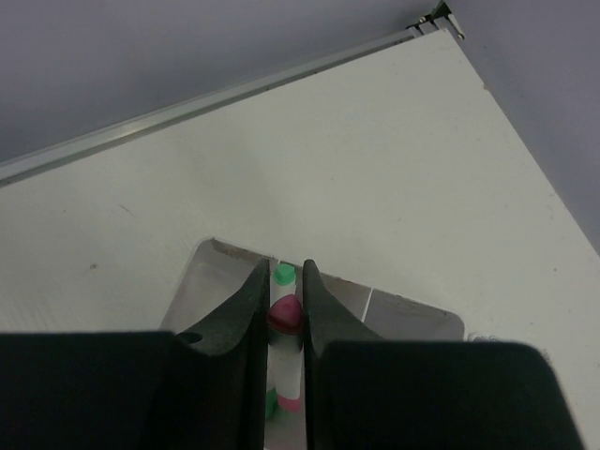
Which would the camera see as farther away: the spot at 304,224 or the spot at 560,310? Answer: The spot at 560,310, I'd say.
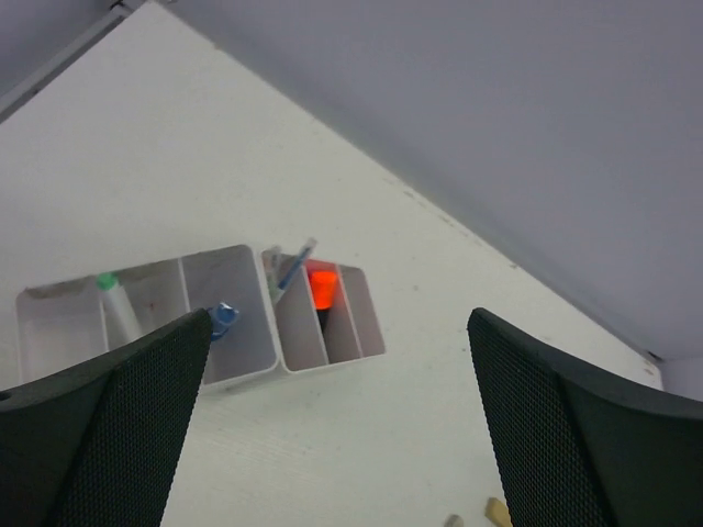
Which would the camera see as farther away: the trays at 246,318 or the spot at 423,461? Answer: The spot at 423,461, I'd say.
